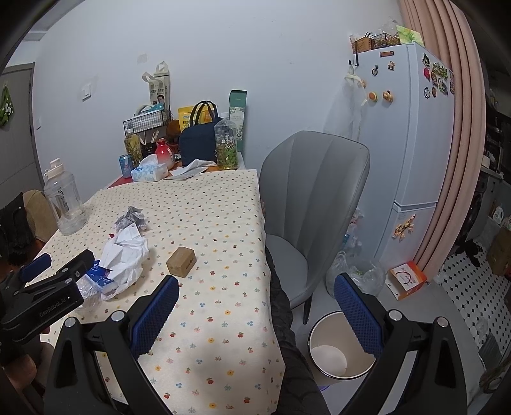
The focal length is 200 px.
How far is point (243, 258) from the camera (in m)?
0.336
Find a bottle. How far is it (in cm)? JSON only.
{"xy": [224, 128], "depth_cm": 67.9}
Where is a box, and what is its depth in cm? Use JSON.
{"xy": [181, 261], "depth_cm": 29.2}
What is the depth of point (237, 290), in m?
0.277
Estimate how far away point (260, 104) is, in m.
1.001
